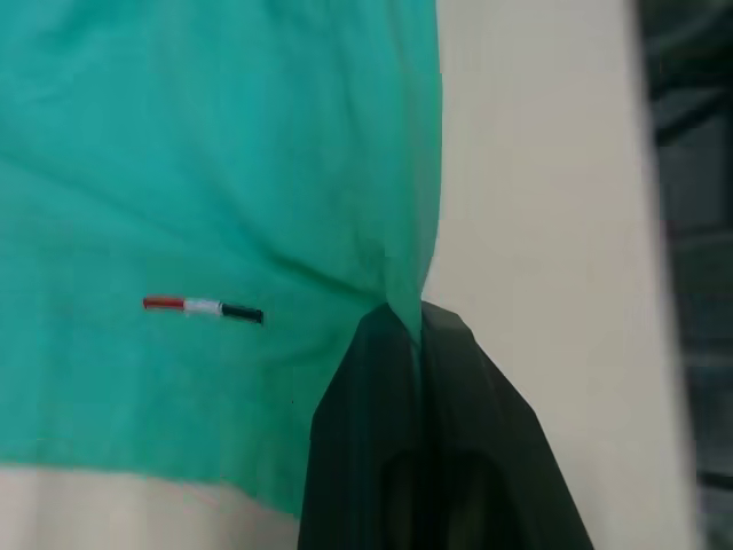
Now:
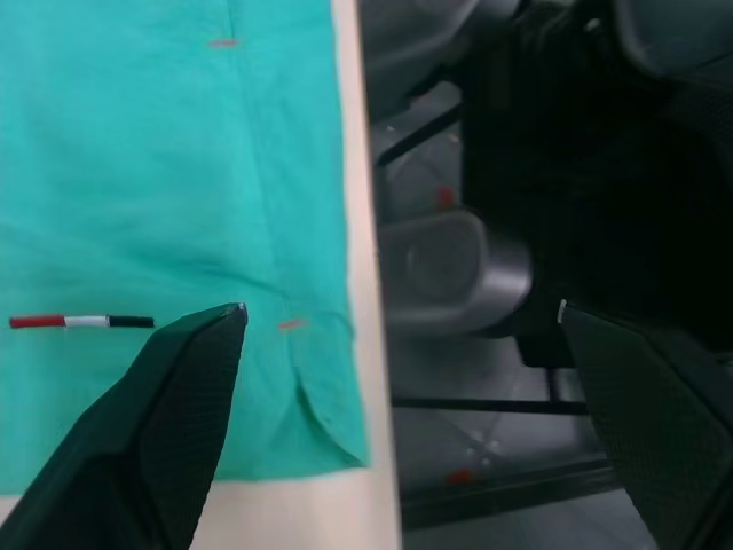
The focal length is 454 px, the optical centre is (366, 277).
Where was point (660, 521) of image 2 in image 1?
on the gripper
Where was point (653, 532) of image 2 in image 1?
on the gripper
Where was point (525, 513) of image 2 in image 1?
out of view
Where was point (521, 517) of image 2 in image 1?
out of view
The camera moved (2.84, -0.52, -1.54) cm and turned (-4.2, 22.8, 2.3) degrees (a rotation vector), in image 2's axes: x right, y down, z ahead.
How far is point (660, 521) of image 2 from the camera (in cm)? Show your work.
Match in image 1: it moves with the camera, so can't triangulate
Depth by eye ≈ 6.9 cm
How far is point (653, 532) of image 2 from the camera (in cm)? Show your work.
Match in image 1: it moves with the camera, so can't triangulate
Depth by eye ≈ 7.2 cm
